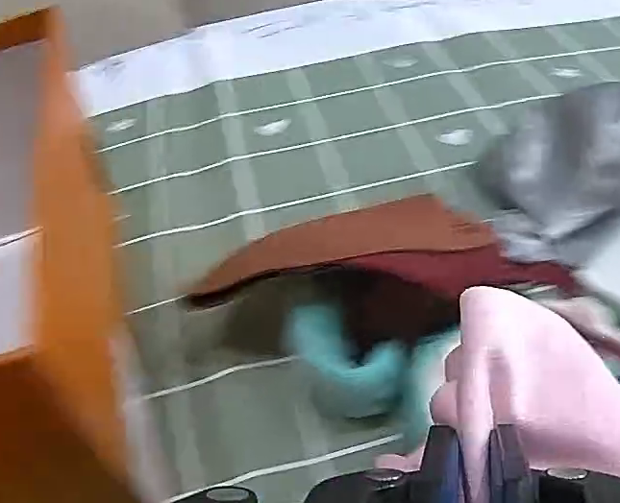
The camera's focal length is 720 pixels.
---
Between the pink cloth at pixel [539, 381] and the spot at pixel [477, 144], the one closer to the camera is the pink cloth at pixel [539, 381].
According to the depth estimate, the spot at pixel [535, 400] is 0.13 meters from the camera.
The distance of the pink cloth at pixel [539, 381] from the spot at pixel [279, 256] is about 0.13 meters.
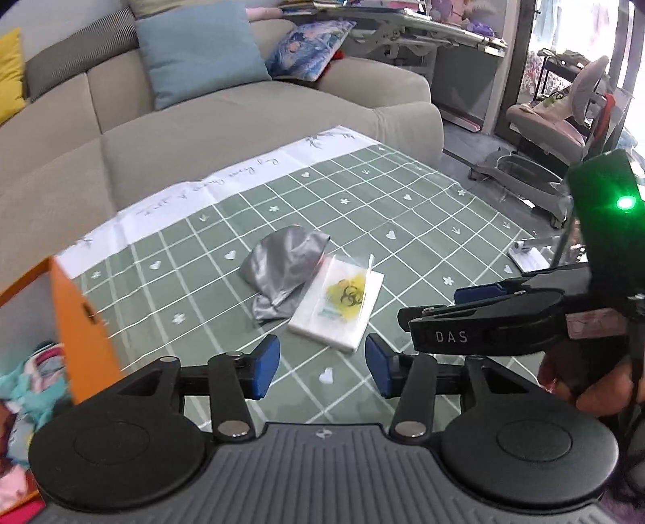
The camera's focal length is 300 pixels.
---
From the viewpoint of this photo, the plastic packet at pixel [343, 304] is 0.29 meters away.
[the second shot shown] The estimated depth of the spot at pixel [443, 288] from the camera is 0.33 meters.
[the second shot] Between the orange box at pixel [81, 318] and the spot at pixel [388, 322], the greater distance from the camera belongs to the spot at pixel [388, 322].
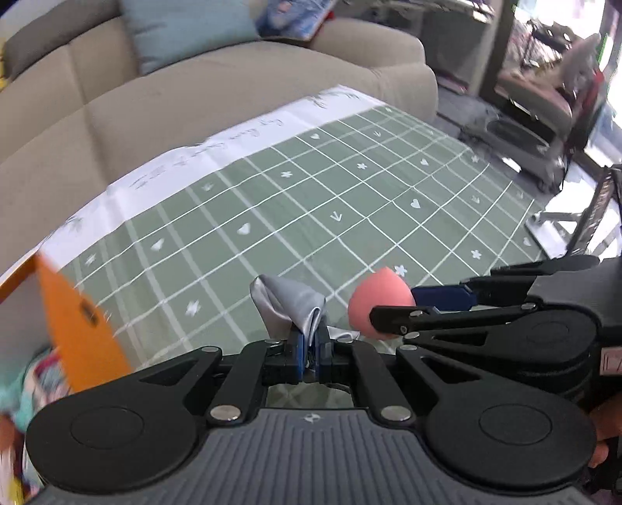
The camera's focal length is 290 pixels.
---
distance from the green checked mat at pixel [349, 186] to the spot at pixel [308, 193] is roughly 0.05 meters
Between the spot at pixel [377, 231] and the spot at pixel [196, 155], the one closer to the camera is the spot at pixel [377, 231].
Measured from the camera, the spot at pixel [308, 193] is 0.34 meters away.
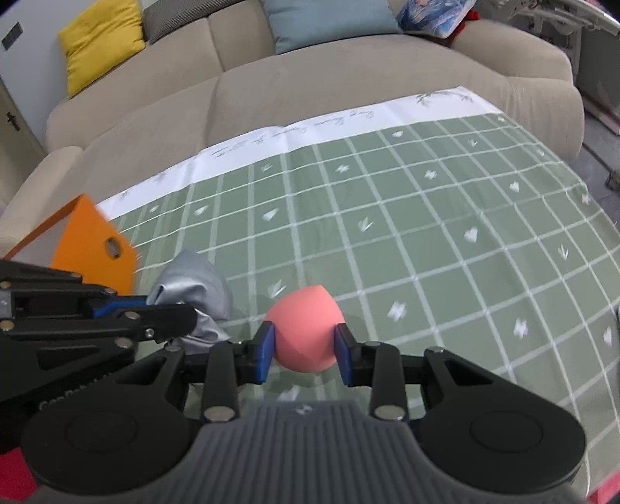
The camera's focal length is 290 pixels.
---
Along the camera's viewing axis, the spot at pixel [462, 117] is 0.35 meters out.
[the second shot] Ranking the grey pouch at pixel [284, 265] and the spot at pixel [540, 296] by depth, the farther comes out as the grey pouch at pixel [284, 265].
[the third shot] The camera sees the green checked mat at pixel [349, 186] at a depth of 0.35 meters.
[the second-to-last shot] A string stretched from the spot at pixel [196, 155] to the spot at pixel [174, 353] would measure 0.29 meters.
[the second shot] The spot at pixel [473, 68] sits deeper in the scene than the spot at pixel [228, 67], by 0.65 meters.
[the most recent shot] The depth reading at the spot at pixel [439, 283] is 0.21 meters.
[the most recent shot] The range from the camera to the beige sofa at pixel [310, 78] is 0.54 meters.
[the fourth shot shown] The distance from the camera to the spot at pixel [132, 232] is 0.36 meters.
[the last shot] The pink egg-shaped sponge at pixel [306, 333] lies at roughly 0.14 meters from the camera.
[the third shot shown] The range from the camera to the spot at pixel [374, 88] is 0.65 meters.
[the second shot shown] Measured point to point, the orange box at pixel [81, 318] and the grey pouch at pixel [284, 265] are 0.21 meters apart.
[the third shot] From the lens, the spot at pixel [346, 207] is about 0.33 meters away.
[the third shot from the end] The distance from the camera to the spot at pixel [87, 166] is 0.56 meters.
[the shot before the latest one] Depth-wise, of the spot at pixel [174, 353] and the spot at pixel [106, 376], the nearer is the spot at pixel [106, 376].
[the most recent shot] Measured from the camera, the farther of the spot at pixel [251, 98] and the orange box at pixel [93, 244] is the spot at pixel [251, 98].
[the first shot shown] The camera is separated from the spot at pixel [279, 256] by 0.25 meters.
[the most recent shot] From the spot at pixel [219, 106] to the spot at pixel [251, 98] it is 0.09 meters.
